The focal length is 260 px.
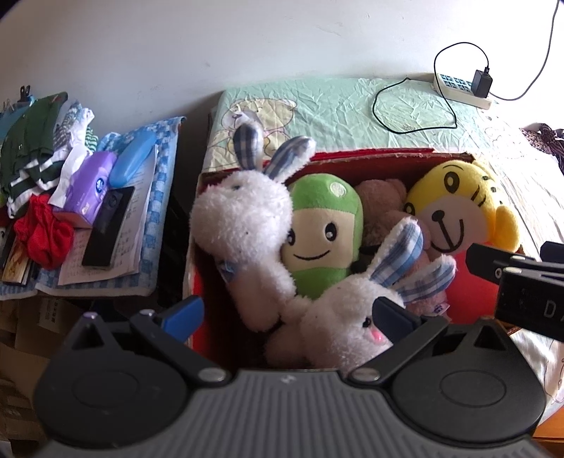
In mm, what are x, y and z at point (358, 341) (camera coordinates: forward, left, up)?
(143, -40, -64)

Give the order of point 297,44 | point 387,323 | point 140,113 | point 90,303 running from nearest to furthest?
point 387,323 → point 297,44 → point 140,113 → point 90,303

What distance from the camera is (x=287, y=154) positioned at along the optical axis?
0.196 meters

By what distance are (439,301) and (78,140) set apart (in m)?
0.660

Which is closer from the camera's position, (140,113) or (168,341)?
(168,341)

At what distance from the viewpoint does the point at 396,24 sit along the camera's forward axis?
42.2 cm

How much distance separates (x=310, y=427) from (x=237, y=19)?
0.624 metres

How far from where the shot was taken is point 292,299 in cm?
18.0

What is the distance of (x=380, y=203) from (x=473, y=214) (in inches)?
3.40

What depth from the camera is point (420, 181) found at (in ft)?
0.758

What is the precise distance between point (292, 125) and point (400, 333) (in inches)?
17.18

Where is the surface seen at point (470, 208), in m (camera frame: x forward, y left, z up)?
(0.183, -0.151, 0.022)

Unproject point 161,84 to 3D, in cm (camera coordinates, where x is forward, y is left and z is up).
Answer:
(51.4, 32.0, 36.9)

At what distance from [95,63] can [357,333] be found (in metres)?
0.750

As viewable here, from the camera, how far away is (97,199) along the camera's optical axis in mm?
385

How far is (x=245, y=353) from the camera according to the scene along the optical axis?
229 millimetres

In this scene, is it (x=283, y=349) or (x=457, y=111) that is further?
(x=457, y=111)

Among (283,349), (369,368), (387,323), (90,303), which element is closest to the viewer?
(369,368)

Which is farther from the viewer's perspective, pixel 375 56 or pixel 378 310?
pixel 375 56

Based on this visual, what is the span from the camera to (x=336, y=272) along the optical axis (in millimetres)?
198

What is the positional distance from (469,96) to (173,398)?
0.747 meters

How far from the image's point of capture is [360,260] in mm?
203

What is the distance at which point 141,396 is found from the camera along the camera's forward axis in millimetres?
45
